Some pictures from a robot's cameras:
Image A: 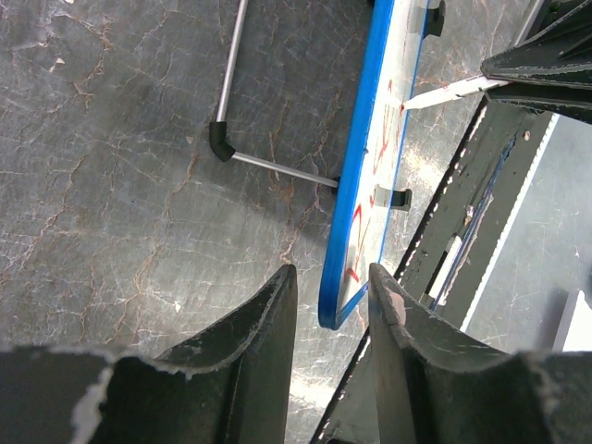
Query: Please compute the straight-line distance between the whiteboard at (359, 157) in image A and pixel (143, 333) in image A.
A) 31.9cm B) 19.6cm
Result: B
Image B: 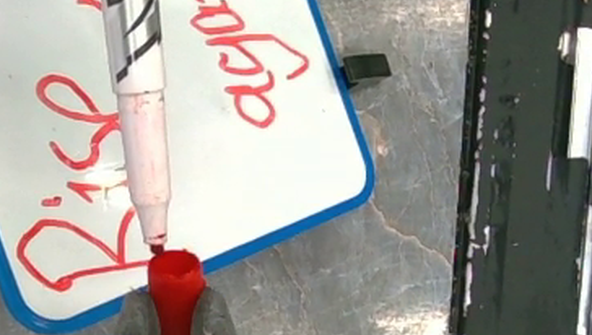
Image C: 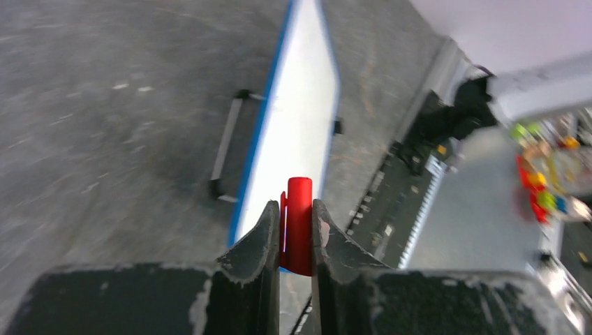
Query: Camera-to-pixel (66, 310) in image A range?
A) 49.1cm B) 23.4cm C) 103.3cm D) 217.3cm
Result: B
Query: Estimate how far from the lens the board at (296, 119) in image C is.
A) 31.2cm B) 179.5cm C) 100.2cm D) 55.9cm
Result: A
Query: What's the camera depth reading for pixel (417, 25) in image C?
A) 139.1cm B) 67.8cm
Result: B
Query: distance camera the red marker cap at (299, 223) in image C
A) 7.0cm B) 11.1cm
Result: B
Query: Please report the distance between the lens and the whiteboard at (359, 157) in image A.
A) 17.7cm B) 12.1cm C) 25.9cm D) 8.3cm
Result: B
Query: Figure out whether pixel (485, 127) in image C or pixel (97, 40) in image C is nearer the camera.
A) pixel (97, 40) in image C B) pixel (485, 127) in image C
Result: A
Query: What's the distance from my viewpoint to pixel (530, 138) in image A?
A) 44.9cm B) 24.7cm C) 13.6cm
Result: A
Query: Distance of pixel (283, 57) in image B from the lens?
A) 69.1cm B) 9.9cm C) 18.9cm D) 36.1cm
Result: D
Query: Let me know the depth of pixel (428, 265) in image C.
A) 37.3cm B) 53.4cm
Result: B
